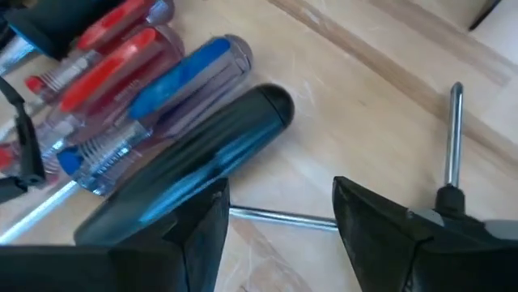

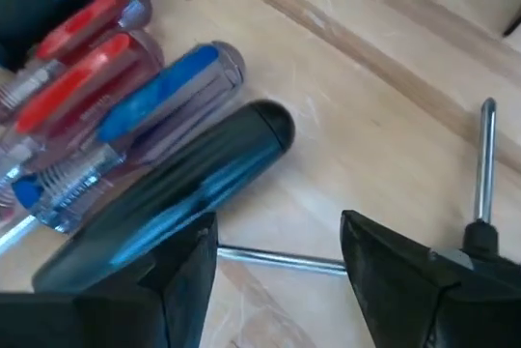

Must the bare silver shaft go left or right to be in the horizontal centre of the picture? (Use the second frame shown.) Left.
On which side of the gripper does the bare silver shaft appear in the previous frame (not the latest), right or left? Right.
